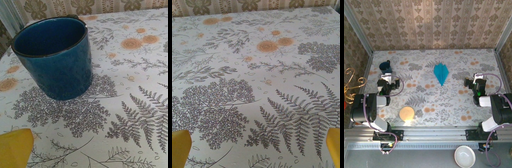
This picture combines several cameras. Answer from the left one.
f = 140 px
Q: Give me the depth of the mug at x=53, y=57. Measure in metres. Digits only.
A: 0.137
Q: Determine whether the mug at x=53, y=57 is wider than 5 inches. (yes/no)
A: No.
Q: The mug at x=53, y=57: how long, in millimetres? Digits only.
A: 115
